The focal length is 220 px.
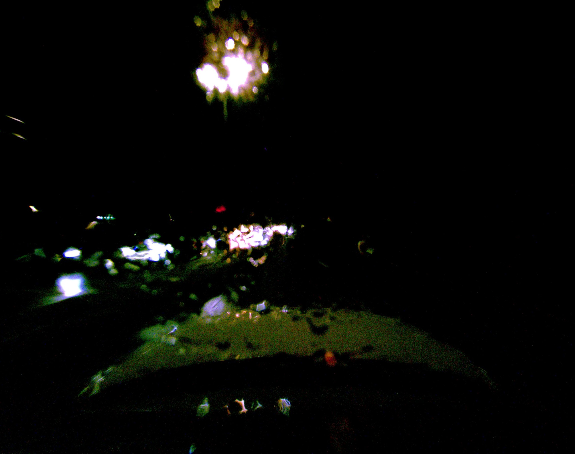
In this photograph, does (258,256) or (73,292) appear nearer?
(73,292)

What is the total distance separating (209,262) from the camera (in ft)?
31.7

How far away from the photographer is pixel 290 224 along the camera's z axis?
67381 mm

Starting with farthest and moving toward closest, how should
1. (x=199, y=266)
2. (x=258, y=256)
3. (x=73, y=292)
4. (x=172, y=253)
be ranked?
1. (x=258, y=256)
2. (x=172, y=253)
3. (x=199, y=266)
4. (x=73, y=292)

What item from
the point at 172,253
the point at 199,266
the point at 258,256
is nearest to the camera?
the point at 199,266

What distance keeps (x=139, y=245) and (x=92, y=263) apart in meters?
2.81

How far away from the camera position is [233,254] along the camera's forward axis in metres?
12.6

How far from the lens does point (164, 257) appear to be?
9.39 meters

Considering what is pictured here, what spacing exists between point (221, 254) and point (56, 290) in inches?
283

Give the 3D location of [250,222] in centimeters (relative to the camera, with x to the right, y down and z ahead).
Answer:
(-204, -14, 1061)

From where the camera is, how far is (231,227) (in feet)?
34.0

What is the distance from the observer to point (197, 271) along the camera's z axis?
7.33 metres

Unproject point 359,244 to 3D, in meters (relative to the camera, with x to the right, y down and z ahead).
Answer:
(5.28, 1.48, 16.74)

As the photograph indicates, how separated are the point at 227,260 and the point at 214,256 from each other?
2.06m

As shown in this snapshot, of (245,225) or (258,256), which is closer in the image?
(245,225)

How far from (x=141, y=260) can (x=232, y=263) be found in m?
3.78

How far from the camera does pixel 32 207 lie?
82.8 feet

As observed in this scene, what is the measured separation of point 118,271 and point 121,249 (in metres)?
0.86

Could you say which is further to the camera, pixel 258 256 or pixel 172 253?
pixel 258 256

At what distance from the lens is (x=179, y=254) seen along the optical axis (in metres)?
10.4

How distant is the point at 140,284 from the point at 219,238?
1083cm

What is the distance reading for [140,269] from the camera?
29.3 ft

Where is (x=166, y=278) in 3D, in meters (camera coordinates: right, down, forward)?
(-3.55, 1.48, 6.08)
